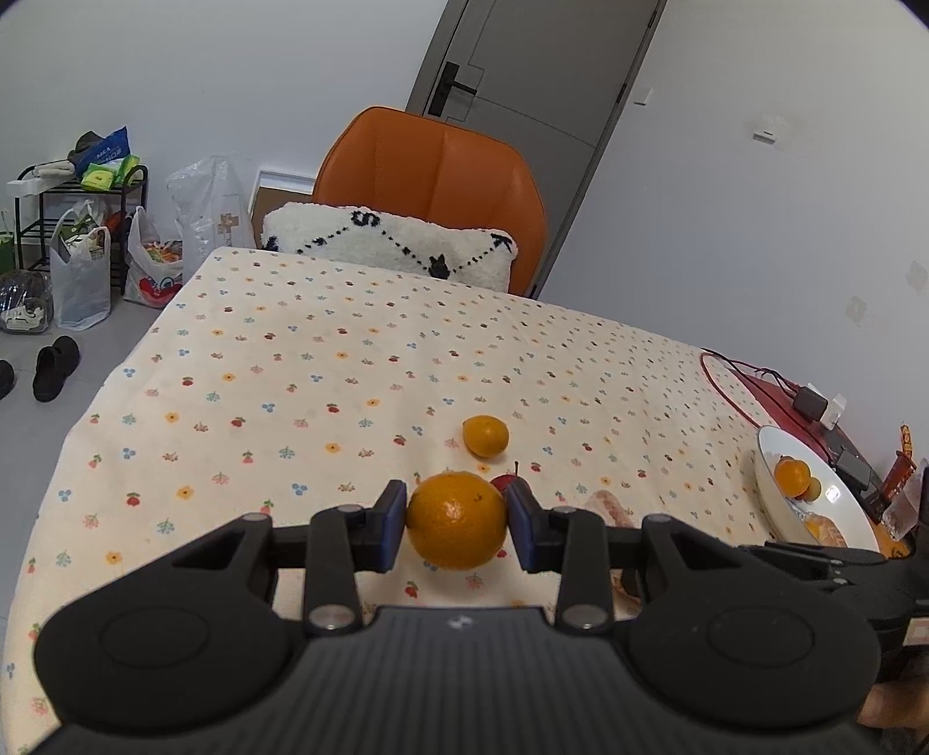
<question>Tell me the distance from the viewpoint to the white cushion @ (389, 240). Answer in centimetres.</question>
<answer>67.9 cm</answer>
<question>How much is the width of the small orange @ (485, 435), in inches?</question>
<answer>1.1 in</answer>
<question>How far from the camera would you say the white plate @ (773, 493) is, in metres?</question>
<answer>0.278 m</answer>
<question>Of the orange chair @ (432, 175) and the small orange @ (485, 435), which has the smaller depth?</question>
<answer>the small orange</answer>
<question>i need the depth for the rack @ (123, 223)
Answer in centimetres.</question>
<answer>118.0 cm</answer>
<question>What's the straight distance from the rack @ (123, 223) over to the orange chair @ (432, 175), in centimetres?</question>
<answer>129.9 cm</answer>
